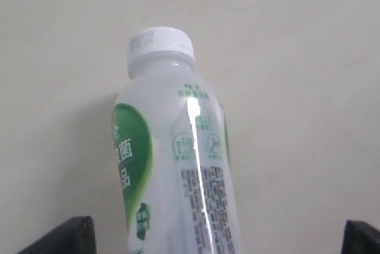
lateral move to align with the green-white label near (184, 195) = left 2 cm
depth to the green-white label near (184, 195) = 17 cm
